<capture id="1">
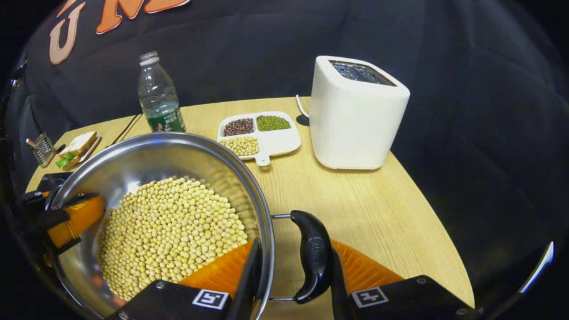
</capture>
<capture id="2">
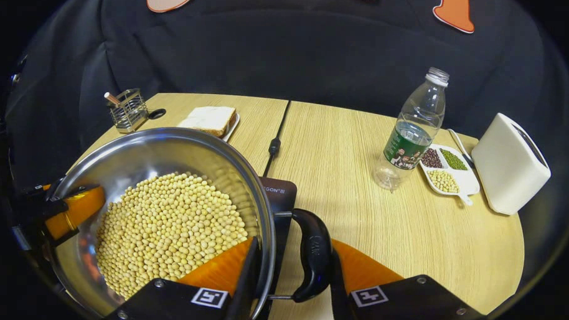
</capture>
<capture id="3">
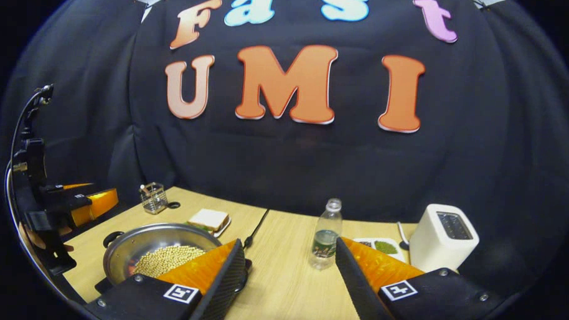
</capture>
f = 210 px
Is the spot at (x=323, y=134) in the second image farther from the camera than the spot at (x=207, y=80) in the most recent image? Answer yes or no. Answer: no
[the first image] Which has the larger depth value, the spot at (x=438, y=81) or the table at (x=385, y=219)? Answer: spot at (x=438, y=81)
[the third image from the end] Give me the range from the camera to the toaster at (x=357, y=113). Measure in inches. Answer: 9.8
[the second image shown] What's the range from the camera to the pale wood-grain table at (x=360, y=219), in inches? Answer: 10.9
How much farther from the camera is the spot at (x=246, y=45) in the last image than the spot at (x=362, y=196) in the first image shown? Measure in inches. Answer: 14.6
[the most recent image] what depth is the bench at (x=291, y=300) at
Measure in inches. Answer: 13.6
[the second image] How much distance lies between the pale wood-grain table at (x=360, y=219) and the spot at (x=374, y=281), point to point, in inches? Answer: 8.5
